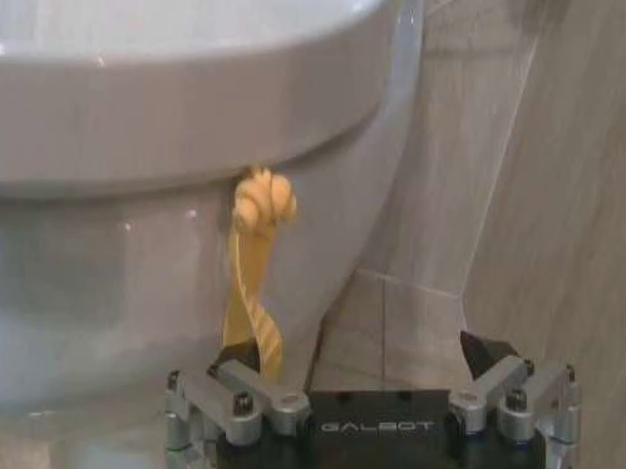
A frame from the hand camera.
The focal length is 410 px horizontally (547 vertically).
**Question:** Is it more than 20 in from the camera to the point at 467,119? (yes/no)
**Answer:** yes

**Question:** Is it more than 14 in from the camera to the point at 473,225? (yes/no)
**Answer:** yes

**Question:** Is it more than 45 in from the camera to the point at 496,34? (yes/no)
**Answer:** no

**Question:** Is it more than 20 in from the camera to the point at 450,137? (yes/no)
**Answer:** yes

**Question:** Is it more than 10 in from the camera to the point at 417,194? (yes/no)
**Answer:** yes

